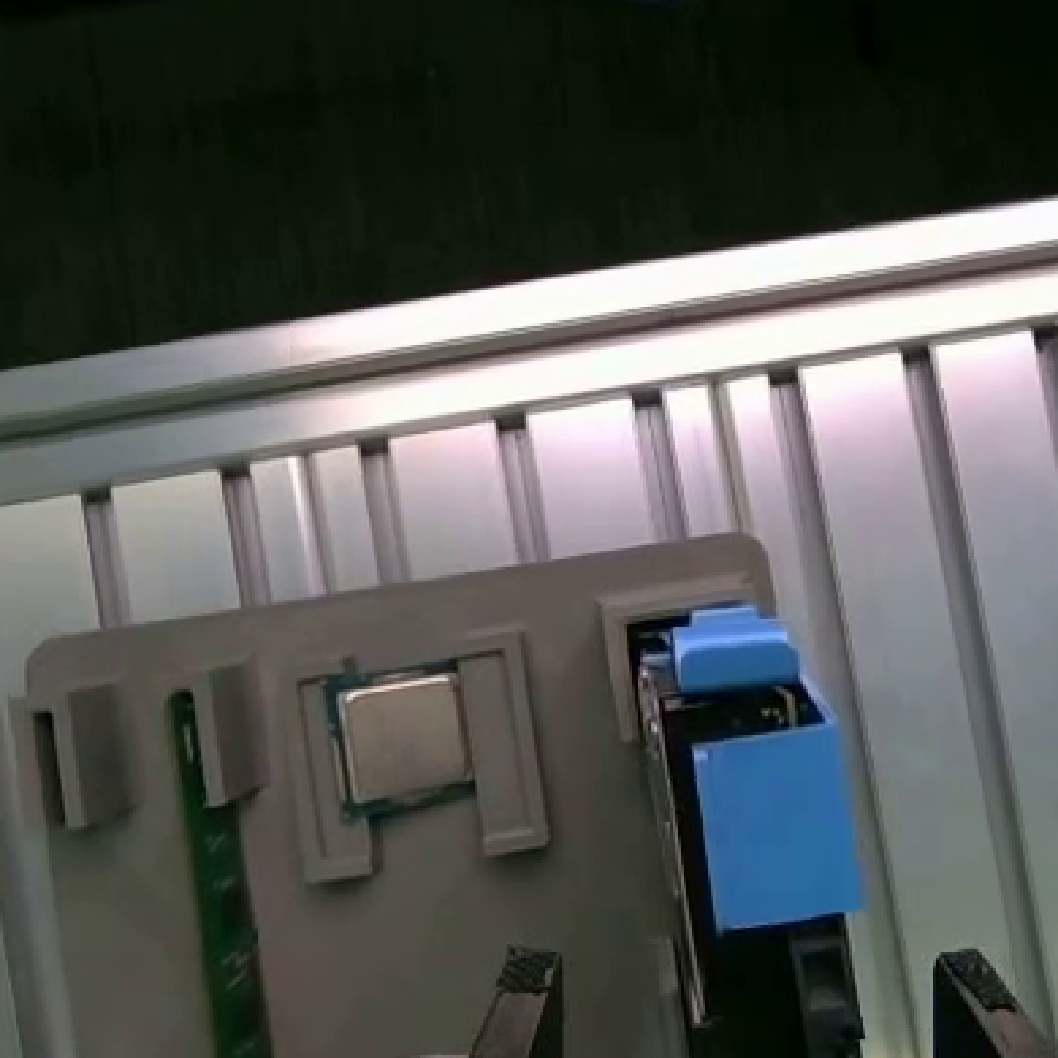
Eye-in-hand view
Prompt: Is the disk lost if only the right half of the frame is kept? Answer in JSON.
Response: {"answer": "no"}

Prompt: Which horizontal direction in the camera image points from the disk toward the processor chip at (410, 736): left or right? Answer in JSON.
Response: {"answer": "left"}

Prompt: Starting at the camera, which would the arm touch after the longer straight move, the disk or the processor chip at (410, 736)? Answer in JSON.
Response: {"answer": "the processor chip"}

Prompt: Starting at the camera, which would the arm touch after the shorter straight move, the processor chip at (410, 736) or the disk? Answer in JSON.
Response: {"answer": "the disk"}

